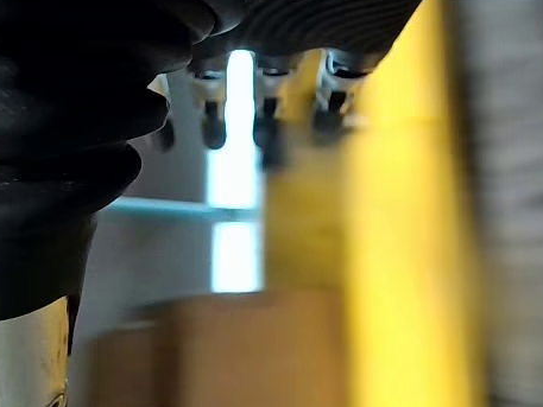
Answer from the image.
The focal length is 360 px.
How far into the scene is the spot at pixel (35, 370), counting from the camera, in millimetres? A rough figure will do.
68
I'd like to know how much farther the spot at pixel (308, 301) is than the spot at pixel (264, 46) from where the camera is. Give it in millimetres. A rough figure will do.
652
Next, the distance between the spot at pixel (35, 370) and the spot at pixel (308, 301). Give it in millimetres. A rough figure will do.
699
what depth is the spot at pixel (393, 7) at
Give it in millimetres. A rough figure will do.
74
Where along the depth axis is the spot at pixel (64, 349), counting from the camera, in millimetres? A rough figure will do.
75
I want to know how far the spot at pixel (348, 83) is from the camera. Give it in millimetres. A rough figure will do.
120
